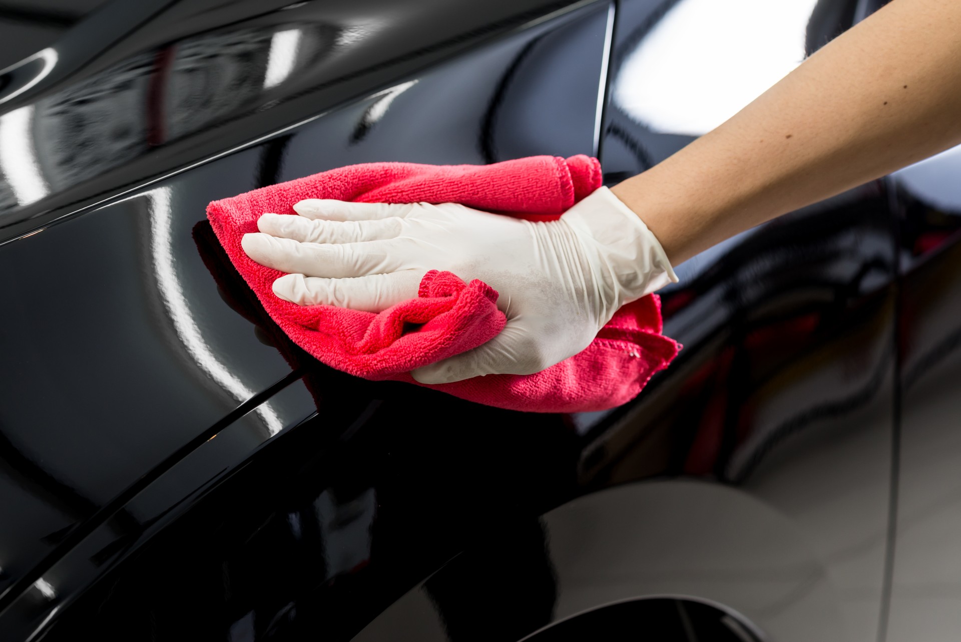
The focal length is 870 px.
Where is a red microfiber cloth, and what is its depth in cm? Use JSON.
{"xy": [449, 294], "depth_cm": 39.9}
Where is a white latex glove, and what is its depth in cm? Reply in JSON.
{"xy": [469, 245], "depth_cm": 44.0}
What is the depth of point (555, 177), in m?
0.449
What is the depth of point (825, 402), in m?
0.495
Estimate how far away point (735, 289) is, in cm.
47.7
